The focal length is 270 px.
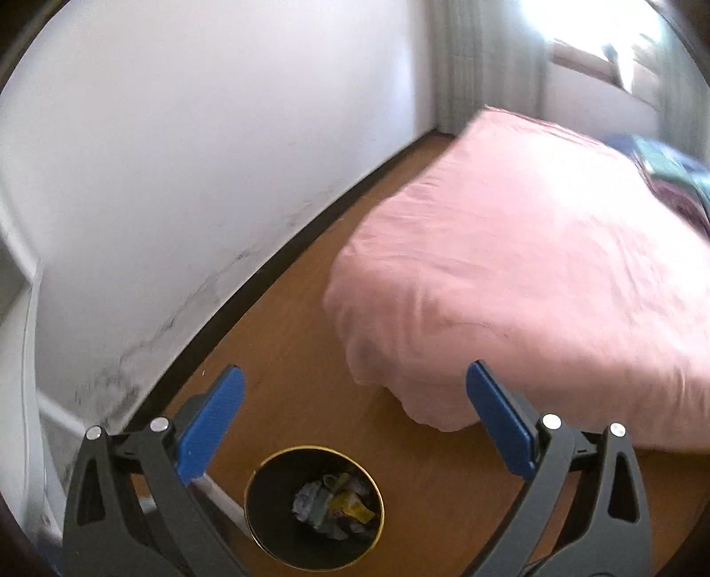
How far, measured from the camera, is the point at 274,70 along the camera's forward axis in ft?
2.249

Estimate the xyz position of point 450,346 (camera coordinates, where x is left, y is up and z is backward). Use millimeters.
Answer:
(-124, -71, -337)

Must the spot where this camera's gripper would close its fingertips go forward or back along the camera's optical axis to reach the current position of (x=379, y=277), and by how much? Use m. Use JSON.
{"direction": "forward", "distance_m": 0.277}

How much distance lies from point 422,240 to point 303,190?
31.01 inches

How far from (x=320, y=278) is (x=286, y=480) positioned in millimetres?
743

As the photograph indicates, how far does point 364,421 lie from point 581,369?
55.0 centimetres

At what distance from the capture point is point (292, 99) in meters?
0.818

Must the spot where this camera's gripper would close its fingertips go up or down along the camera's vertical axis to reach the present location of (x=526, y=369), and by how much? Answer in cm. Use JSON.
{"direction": "down", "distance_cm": 6.1}

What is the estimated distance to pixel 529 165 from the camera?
0.659 metres

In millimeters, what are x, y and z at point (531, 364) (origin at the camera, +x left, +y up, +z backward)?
(-221, -91, -284)

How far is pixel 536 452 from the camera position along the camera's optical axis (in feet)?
0.184

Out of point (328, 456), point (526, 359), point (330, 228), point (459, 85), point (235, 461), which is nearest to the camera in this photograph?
point (526, 359)

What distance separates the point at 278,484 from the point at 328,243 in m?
0.992

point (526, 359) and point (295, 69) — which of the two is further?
point (295, 69)

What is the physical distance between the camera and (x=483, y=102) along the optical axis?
1.781 meters

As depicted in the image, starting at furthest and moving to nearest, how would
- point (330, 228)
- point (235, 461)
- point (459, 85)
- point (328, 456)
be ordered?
point (459, 85), point (330, 228), point (235, 461), point (328, 456)

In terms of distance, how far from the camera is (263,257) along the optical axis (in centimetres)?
100.7

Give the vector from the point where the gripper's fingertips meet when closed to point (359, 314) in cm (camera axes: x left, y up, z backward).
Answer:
(-0.4, 0.2, -29.3)

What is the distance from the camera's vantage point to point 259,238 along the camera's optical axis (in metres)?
0.961

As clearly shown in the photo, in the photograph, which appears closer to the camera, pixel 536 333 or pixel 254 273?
pixel 536 333

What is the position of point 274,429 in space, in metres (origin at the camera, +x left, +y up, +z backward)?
(0.226, -0.382, -0.664)

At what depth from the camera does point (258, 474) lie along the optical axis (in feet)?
1.339

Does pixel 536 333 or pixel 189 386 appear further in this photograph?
pixel 189 386

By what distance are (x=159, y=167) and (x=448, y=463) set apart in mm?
1075

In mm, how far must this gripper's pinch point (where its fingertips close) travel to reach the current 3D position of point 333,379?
674

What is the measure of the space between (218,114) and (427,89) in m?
1.916

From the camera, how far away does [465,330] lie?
333 mm
